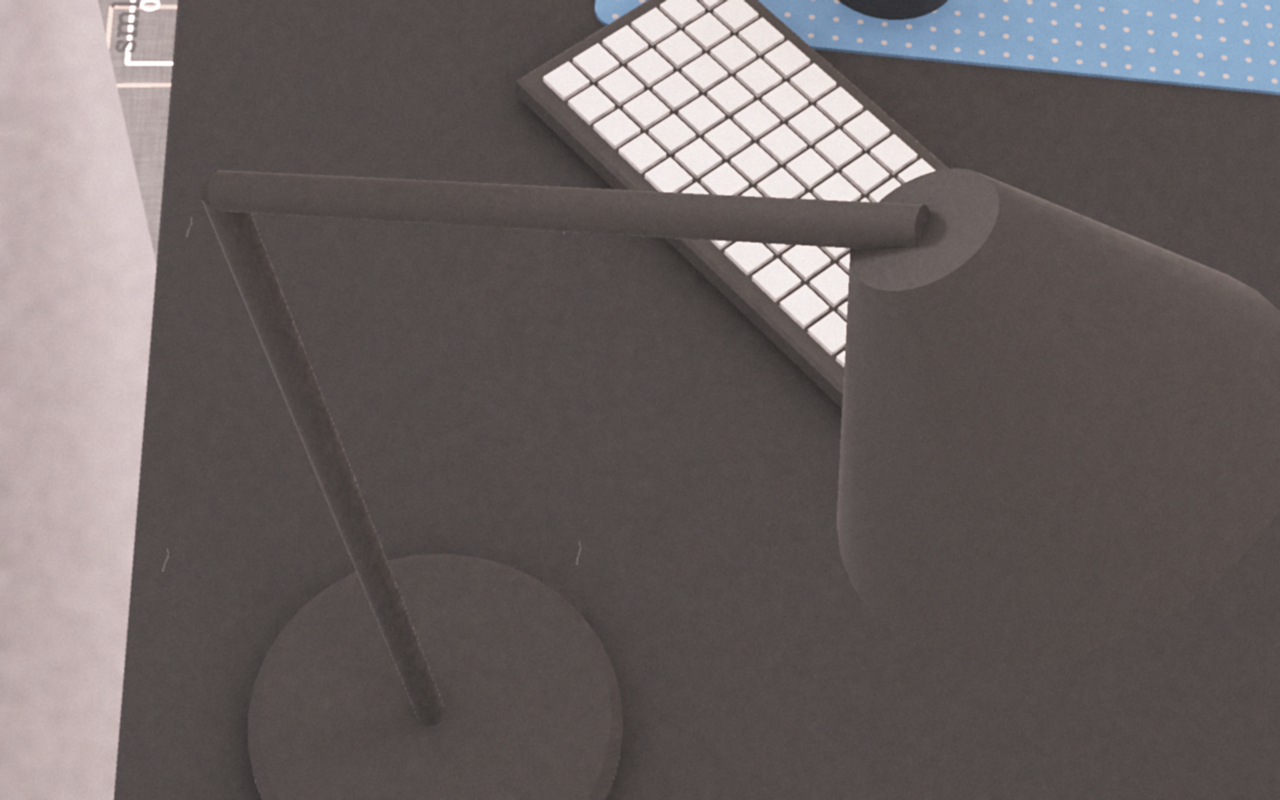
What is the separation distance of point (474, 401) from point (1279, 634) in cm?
37.0

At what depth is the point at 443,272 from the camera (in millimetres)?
1044

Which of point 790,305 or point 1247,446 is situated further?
point 790,305

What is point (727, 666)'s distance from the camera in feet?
3.10

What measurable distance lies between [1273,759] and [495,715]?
1.075ft

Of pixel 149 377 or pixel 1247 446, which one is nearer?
pixel 1247 446

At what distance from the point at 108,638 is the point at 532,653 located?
0.79m

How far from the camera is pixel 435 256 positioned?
41.27 inches

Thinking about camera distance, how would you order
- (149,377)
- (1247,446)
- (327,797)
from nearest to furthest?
1. (1247,446)
2. (327,797)
3. (149,377)

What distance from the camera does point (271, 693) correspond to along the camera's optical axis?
2.972 feet

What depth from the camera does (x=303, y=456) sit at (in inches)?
38.84

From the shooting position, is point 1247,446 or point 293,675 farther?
point 293,675

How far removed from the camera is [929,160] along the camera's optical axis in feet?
3.53

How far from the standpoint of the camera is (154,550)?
95.8 centimetres

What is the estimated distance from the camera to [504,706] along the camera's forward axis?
0.91 meters

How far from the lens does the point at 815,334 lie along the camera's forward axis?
101.4cm

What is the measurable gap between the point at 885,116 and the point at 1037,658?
0.57 metres

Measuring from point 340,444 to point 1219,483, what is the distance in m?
0.32

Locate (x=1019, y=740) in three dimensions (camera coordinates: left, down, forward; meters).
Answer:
(-0.159, 0.143, 0.933)

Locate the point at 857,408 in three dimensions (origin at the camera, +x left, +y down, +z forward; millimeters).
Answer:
(-56, 2, 568)

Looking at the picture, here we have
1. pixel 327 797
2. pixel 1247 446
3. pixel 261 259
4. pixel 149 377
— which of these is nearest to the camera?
pixel 1247 446

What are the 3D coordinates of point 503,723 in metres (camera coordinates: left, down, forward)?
(0.056, 0.132, 0.905)

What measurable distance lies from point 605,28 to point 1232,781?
0.47 meters
